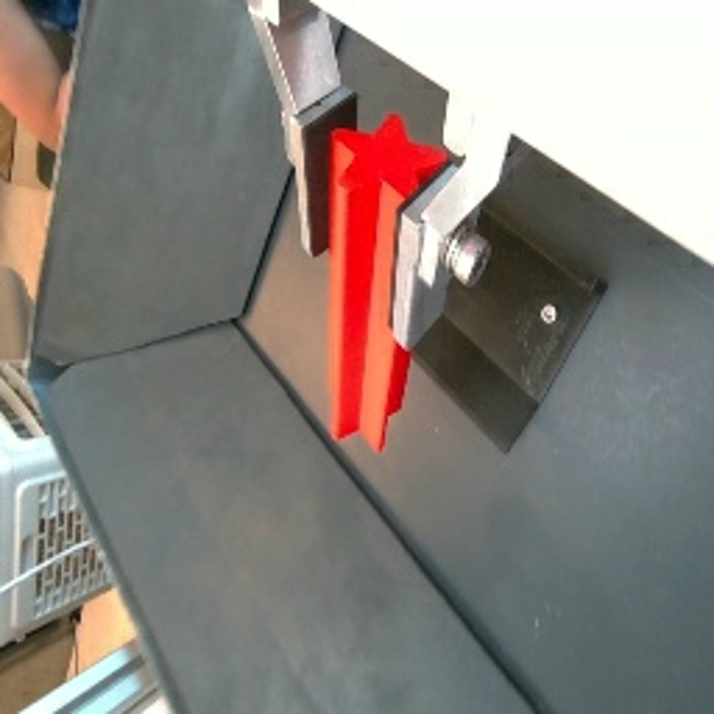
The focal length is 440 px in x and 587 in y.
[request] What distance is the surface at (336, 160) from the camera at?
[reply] About 133 millimetres from the camera.
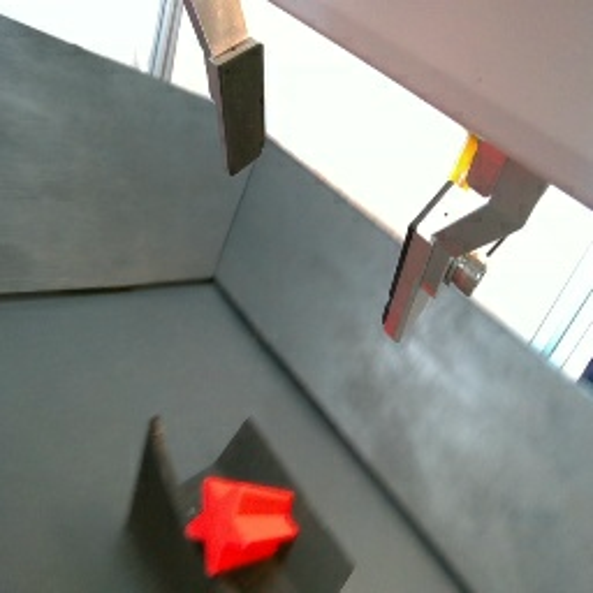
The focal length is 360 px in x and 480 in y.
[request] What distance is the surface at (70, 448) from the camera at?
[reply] About 266 millimetres from the camera.
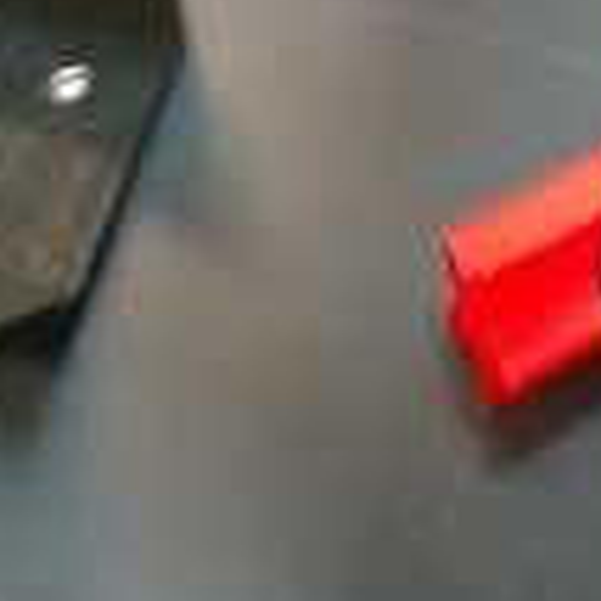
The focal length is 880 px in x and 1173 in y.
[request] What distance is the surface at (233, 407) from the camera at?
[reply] About 225 millimetres from the camera.
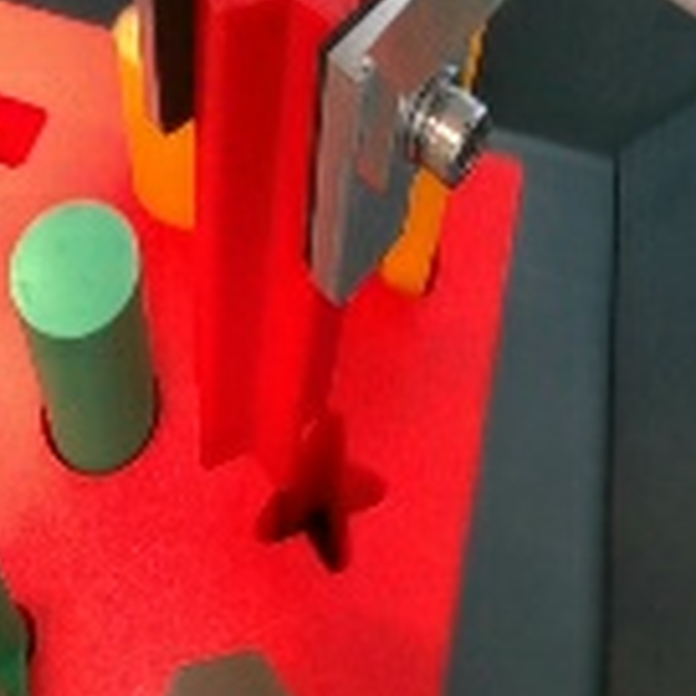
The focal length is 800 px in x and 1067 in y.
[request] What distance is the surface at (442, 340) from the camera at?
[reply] About 257 millimetres from the camera.
